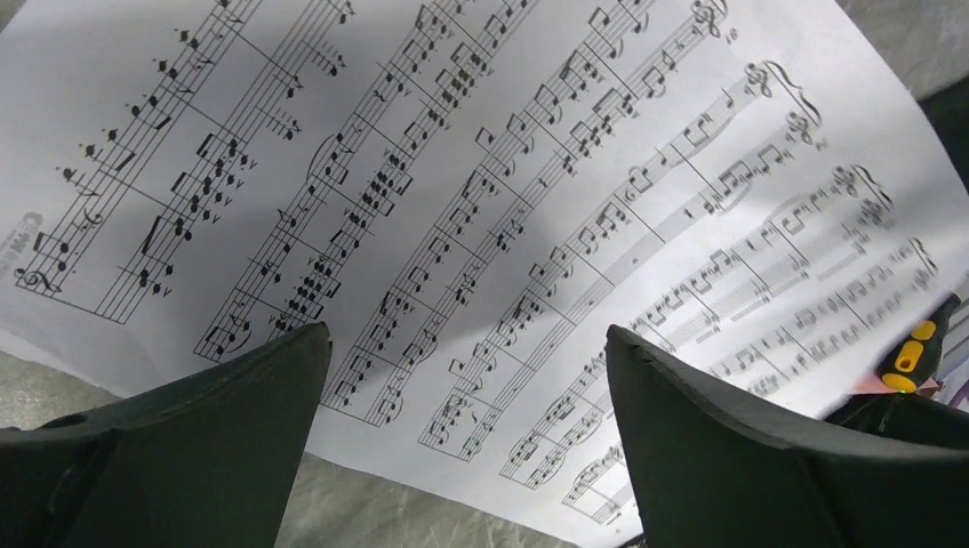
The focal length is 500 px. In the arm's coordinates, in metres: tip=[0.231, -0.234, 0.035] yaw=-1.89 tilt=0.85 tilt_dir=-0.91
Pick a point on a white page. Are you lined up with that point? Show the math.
White page: at (462, 177)
Where the gripper would land, going straight down: (427, 314)
Offset right in the image: about 0.012 m
Offset up in the image: about 0.046 m
Image right, in the arm's axes = (cos(yaw), sin(yaw)) = (cos(-1.89), sin(-1.89)) = (-0.314, -0.949)
Image up, in the arm's axes = (-sin(yaw), cos(yaw)) = (0.949, -0.314)
Move = offset right * image right + offset up * image up = 0.012 * (-0.314, -0.949) + 0.046 * (0.949, -0.314) = (0.040, -0.026) m
New position = tip + move = (0.231, -0.234) + (0.040, -0.026) = (0.271, -0.260) m
Distance to move = sqrt(0.040^2 + (-0.026)^2) = 0.048 m
Lined up (within 0.02 m)? 0.048 >= 0.02, so no
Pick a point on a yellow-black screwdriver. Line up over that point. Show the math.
Yellow-black screwdriver: at (910, 364)
Where the gripper would land, going straight down: (427, 314)
Offset right in the image: about 0.401 m
Offset up in the image: about -0.095 m
Image right, in the arm's axes = (cos(yaw), sin(yaw)) = (cos(-1.89), sin(-1.89)) = (-0.314, -0.949)
Image up, in the arm's axes = (-sin(yaw), cos(yaw)) = (0.949, -0.314)
Move = offset right * image right + offset up * image up = 0.401 * (-0.314, -0.949) + (-0.095) * (0.949, -0.314) = (-0.216, -0.351) m
New position = tip + move = (0.231, -0.234) + (-0.216, -0.351) = (0.015, -0.585) m
Distance to move = sqrt((-0.216)^2 + (-0.351)^2) = 0.412 m
Already lined up (within 0.02 m)? 0.412 >= 0.02, so no
